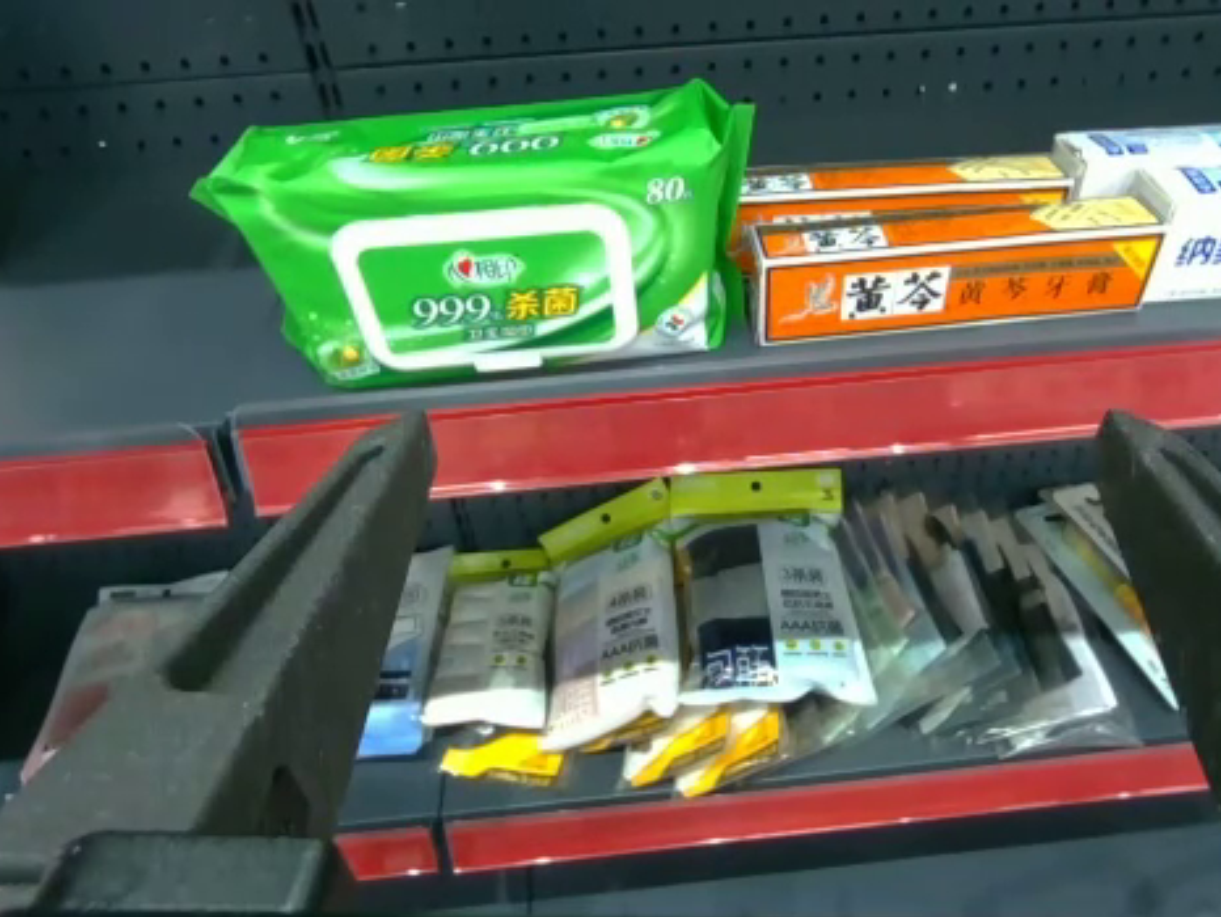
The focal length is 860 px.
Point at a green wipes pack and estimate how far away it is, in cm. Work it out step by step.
Position in the image: (480, 239)
Edge pixels: (468, 111), (496, 369)
Span in the image = sqrt((496 - 468)**2 + (369 - 111)**2) = 260 px
Physical span ~ 11.2 cm
Depth = focal length * physical span / span in the image = 860 * 11.2 / 260 = 37.0 cm
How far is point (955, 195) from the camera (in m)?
0.44
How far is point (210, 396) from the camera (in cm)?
40.5
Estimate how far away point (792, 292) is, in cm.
40.9
